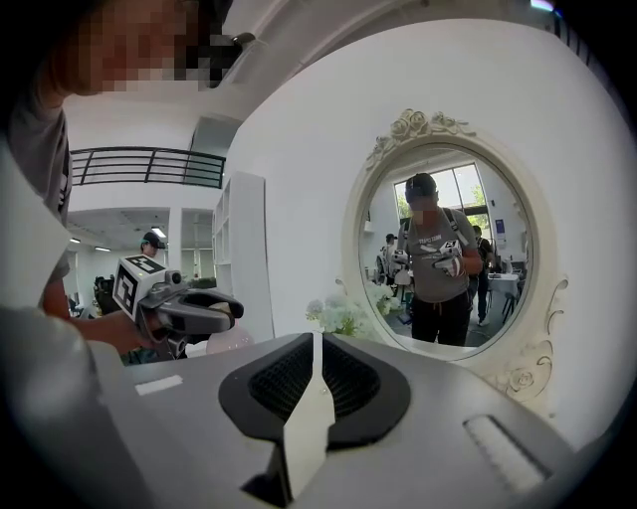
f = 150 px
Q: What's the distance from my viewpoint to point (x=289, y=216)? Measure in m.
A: 0.801
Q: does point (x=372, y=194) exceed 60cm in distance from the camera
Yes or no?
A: no
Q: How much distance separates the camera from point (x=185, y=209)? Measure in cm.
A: 221.0
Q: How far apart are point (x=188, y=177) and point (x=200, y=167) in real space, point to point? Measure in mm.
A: 363
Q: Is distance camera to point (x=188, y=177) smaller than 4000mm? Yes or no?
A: yes
